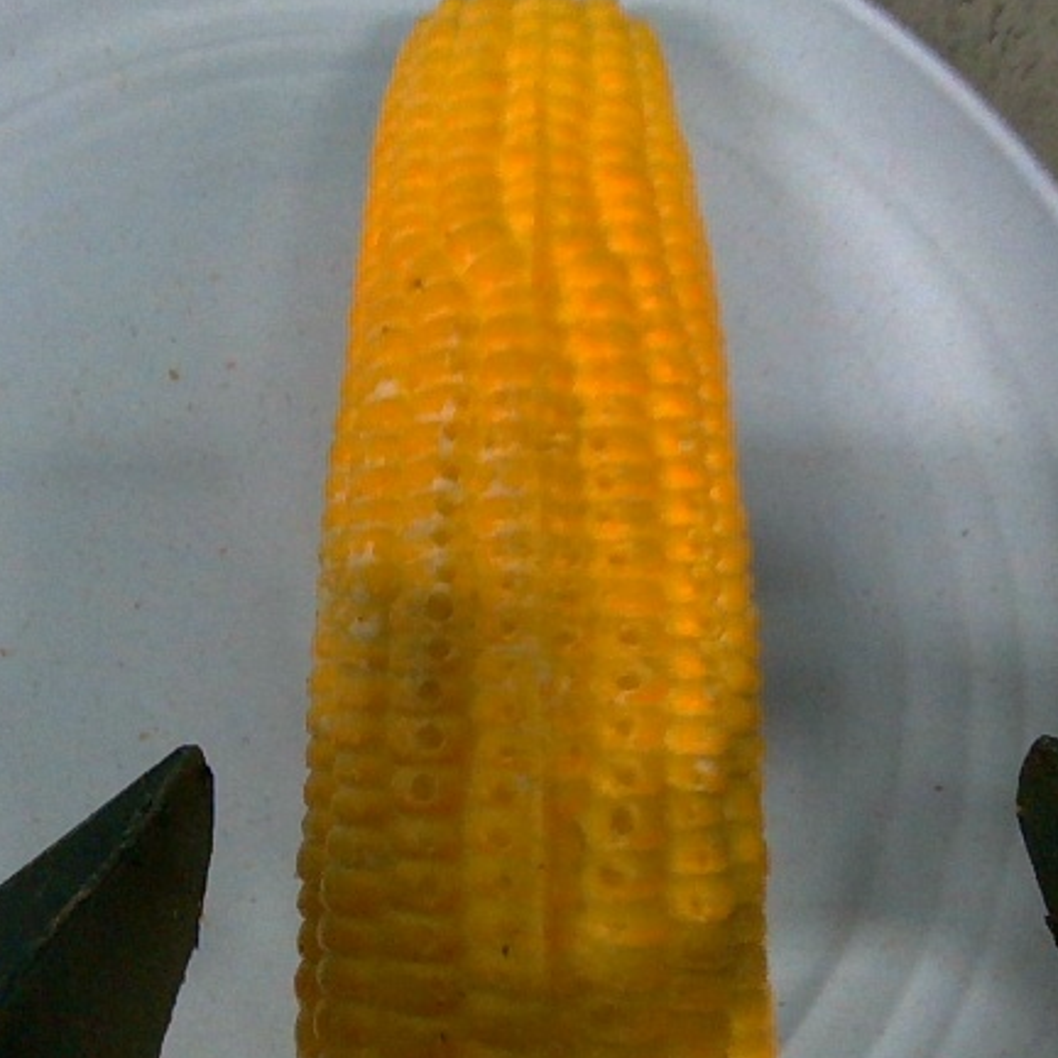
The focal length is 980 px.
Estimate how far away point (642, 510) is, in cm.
9.7
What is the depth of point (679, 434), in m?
0.100
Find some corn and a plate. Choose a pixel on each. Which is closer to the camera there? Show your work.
Corn: at (535, 855), depth ≈ 8.6 cm
Plate: at (55, 184), depth ≈ 14.0 cm
Compare the depths: 8.6 < 14.0
Closer: corn
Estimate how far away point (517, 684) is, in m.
0.090
